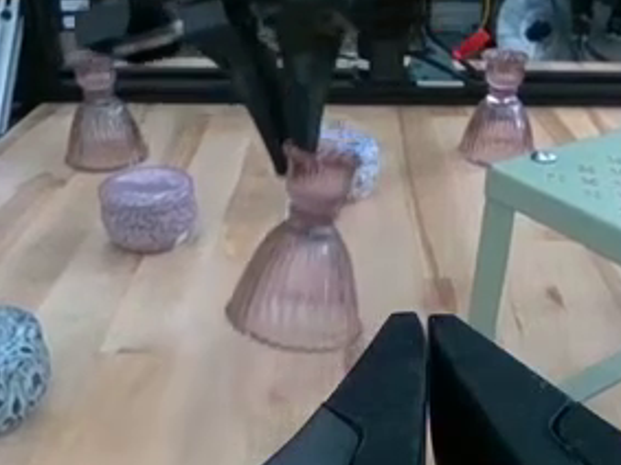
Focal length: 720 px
### Is the measured width of the small lilac patterned round holder at x=145, y=194 above 25mm? Write 1 for yes and 0 for no.
1

### To get to the pink patterned holder at x=292, y=308 in this view, which way must the small lilac patterned round holder at x=145, y=194 slide, left or right?
Right.

### Which is it in the photo: is the pink patterned holder at x=292, y=308 up or down from the small lilac patterned round holder at x=145, y=194?
Down.

